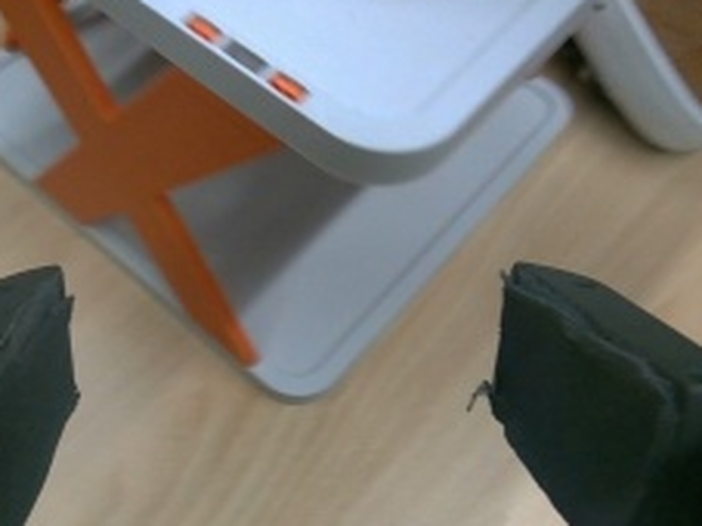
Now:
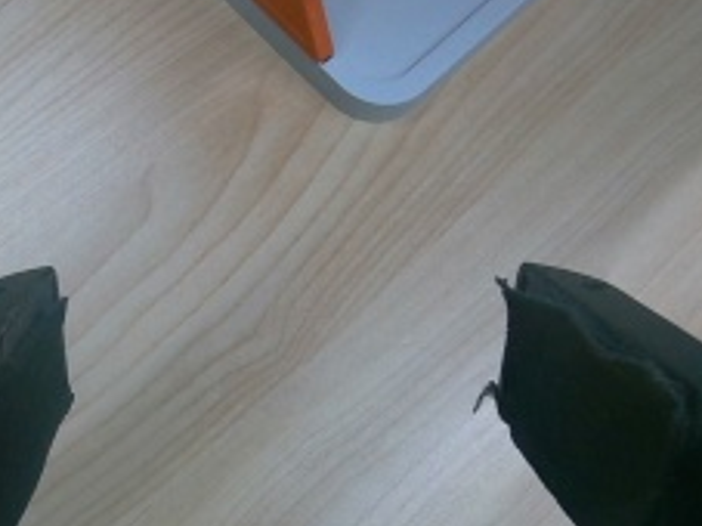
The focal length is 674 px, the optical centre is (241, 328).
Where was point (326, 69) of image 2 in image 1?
[254, 371]
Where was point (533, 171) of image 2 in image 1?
[435, 432]
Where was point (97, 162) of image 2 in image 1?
[77, 461]
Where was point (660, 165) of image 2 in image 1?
hidden
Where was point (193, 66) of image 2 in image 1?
[151, 373]
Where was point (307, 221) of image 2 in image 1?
[250, 495]
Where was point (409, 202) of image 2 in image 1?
[334, 470]
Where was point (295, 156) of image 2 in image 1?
[237, 440]
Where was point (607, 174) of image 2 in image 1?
[498, 428]
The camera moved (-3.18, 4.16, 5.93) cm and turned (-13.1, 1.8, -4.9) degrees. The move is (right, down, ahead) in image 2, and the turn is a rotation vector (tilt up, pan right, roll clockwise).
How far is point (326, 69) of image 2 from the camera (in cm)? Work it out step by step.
Same point in image 1: (254, 371)
Lens distortion: small
Without the rotation = (254, 371) rotated by (13.1, -1.8, 4.9) degrees = (236, 216)
Shift in y = 216 - 69 = 147 px
Pixels from centre = 216 - 328 = -112 px
Depth = (focal length * move down - pixels from centre * move ahead) / shift = (674 * 4.16 - (-112) * 5.93) / 147 = (2803.84 - (-664.16)) / 147 = 3468 / 147 = 23.6 cm
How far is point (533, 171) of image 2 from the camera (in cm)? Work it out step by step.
Same point in image 1: (435, 432)
Lens distortion: small
Without the rotation = (435, 432) rotated by (13.1, -1.8, 4.9) degrees = (407, 292)
Shift in x = 407 - 533 = -126 px
Pixels from centre = 407 - 241 = 166 px
Depth = (focal length * move right - pixels from centre * move ahead) / shift = (674 * (-3.18) - 166 * 5.93) / (-126) = (-2143.32 - 984.38) / (-126) = -3127.7 / (-126) = 24.8 cm
